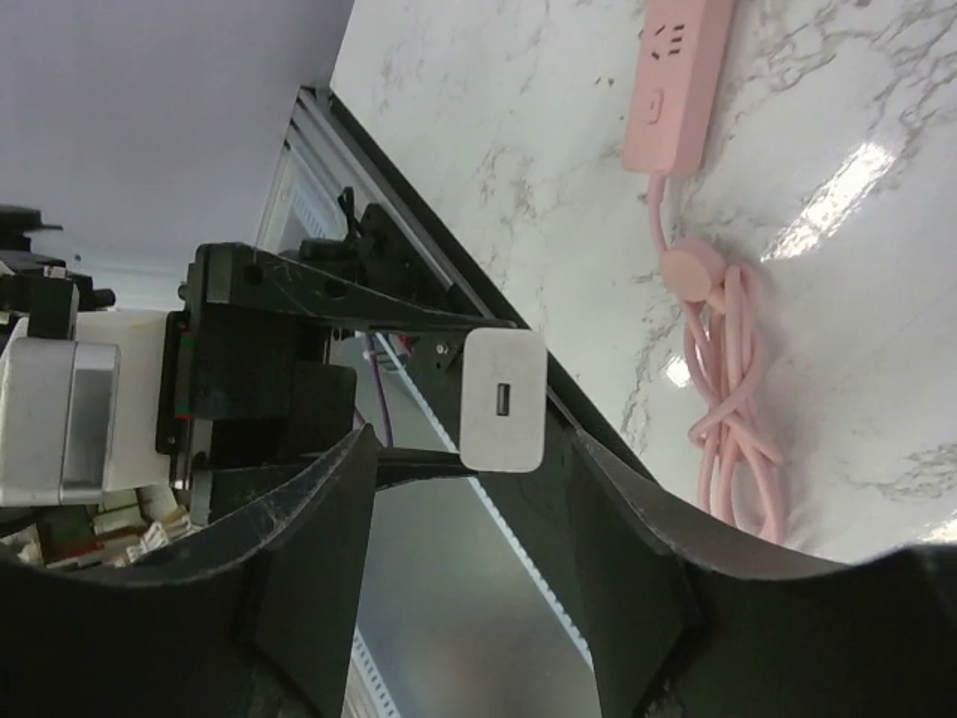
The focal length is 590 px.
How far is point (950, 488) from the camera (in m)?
0.29
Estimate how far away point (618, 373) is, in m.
0.43
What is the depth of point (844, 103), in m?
0.30
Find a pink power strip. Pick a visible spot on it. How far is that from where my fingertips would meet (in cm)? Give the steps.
Where the fingertips would meet: pixel (468, 442), depth ≈ 14.9 cm
Pink power strip: pixel (685, 30), depth ≈ 32.9 cm
Ahead = object depth - fingertip depth = 32.9 - 14.9 = 18.0 cm
Right of the fingertips ≈ 12.1 cm
Down from the fingertips ≈ -20.8 cm
Distance = sqrt(ahead^2 + right^2 + down^2) = sqrt(18.0^2 + 12.1^2 + (-20.8)^2) = 30.1 cm
